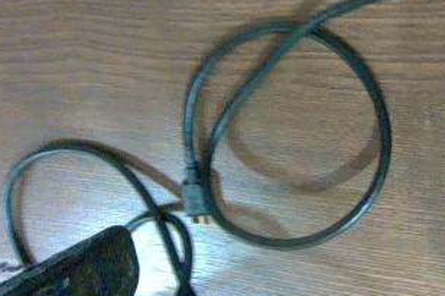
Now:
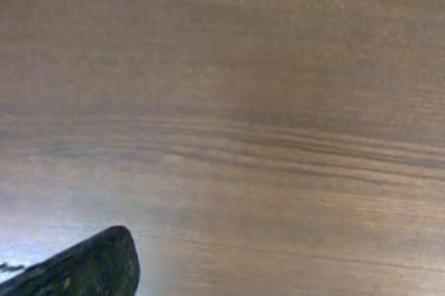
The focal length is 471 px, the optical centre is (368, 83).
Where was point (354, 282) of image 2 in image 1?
out of view
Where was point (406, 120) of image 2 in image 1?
[313, 295]
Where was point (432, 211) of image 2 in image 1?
out of view
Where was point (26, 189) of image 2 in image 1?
out of view
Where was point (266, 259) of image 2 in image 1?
out of view
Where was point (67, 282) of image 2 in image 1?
on the gripper
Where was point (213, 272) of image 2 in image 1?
out of view
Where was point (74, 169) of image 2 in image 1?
out of view
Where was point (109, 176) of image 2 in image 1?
out of view
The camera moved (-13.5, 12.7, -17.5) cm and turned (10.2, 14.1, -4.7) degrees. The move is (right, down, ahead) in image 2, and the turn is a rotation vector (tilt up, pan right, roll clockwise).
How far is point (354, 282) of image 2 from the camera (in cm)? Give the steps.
Same point in image 1: out of view, so can't triangulate
Depth by eye: about 39.3 cm
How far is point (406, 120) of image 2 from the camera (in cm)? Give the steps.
Same point in image 1: (313, 295)
Lens distortion: small
With the camera's turn undone = (313, 295) rotated by (-10.2, -14.1, 4.7) degrees = (151, 415)
Shift in y = 415 - 120 = 295 px
Pixels from centre = 415 - 83 = 332 px
Depth = (focal length * move down - pixels from centre * move ahead) / shift = (471 * 12.7 - 332 * (-17.5)) / 295 = (5981.7 - (-5810)) / 295 = 11791.7 / 295 = 40.0 cm
